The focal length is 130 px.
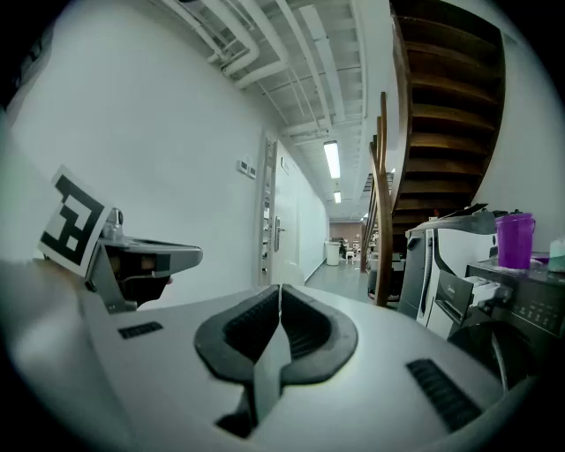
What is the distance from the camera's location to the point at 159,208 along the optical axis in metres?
0.49

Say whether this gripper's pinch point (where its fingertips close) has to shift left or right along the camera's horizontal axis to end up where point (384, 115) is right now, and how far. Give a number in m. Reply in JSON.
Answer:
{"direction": "right", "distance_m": 1.097}

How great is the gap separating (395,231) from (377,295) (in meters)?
0.93

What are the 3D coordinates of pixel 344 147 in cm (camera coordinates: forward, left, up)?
(211.4, -115.0, 132.3)

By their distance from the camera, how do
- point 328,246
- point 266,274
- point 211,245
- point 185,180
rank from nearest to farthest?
point 185,180 → point 211,245 → point 266,274 → point 328,246

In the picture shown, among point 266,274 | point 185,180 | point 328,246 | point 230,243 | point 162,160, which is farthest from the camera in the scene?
point 328,246

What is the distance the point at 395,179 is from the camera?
1199mm

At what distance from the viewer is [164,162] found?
496 millimetres

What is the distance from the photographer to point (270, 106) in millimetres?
1363

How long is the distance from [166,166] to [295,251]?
177.0 centimetres

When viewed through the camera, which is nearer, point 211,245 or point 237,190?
point 211,245

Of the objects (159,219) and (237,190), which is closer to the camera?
(159,219)

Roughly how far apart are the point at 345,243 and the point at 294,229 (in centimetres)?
300.1

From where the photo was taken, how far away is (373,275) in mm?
1706

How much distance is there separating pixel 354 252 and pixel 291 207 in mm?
3359

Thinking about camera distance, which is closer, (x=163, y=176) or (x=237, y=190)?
(x=163, y=176)

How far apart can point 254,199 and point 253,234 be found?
297 millimetres

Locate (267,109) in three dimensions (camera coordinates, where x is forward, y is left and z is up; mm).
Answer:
(1297, 169, 1302)

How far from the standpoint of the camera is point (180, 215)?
0.59 meters

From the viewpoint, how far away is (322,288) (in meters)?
2.21

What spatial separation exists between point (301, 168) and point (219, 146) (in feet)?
5.97

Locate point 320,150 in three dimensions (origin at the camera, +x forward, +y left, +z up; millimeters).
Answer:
(2287, -743, 1321)

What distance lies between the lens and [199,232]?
688 mm

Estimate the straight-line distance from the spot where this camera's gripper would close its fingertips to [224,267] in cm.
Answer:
86.0

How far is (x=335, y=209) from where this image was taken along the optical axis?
413.3cm

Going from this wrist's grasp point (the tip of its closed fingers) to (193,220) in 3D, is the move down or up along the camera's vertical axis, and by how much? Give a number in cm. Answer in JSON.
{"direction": "up", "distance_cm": 5.5}

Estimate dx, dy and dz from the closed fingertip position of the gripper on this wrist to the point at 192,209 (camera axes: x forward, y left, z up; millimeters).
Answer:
(540, 480, 113)
